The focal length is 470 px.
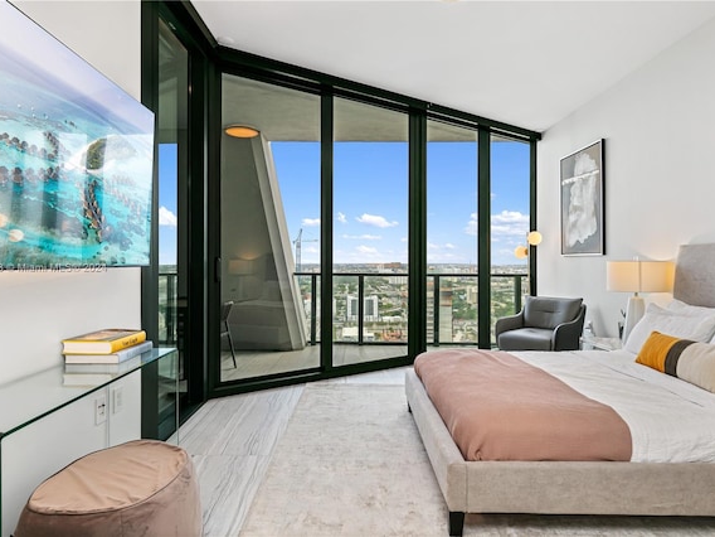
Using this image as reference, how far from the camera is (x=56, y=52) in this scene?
5.49 feet

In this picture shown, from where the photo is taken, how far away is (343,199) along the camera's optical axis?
4.78 m

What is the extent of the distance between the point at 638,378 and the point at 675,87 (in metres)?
2.52

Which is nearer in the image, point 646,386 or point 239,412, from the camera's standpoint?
point 646,386

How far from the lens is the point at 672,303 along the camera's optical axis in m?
3.50

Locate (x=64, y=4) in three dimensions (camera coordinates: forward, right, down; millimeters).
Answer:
(1966, -1229, -1107)

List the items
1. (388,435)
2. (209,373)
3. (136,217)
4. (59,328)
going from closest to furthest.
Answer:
(59,328)
(136,217)
(388,435)
(209,373)

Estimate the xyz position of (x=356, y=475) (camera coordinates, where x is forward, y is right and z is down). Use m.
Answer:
(2.50, 0.00, 1.09)

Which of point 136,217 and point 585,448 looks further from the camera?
point 136,217

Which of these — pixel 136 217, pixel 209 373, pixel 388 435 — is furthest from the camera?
pixel 209 373

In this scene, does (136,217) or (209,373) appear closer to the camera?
(136,217)

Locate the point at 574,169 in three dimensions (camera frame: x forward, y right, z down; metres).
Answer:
(5.38, 2.44, -1.11)

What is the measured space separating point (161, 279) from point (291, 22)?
82.1 inches

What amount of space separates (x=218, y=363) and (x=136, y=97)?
7.24ft

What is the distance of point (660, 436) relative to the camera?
6.57 feet

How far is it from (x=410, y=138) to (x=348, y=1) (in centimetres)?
218

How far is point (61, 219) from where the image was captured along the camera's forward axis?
1717 millimetres

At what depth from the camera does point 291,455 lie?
2763 millimetres

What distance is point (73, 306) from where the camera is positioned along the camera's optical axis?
80.4 inches

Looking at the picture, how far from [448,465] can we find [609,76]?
4135mm

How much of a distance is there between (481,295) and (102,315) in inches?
179

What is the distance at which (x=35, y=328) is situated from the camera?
179 centimetres

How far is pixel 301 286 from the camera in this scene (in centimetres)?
452
